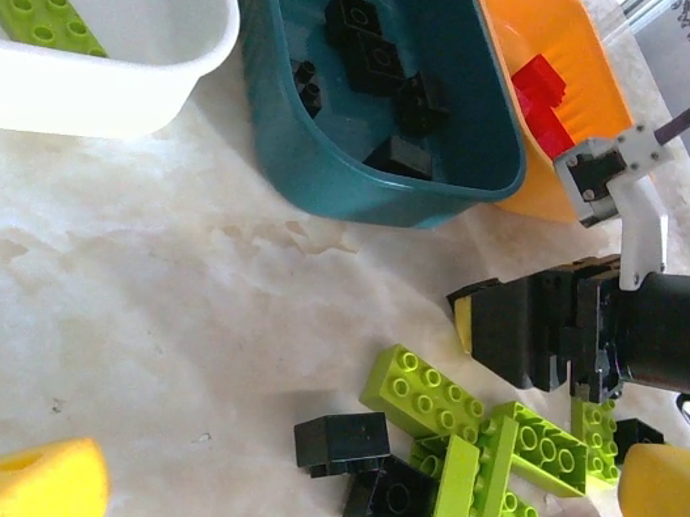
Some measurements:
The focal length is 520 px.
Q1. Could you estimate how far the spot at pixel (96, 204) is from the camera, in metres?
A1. 0.235 m

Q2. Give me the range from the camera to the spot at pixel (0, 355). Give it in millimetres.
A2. 193 mm

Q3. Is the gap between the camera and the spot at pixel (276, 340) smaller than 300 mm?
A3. yes

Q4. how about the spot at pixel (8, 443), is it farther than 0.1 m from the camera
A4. yes

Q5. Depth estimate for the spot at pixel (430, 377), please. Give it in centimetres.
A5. 26.8 cm

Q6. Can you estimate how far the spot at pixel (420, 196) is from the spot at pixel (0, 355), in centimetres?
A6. 19.5 cm

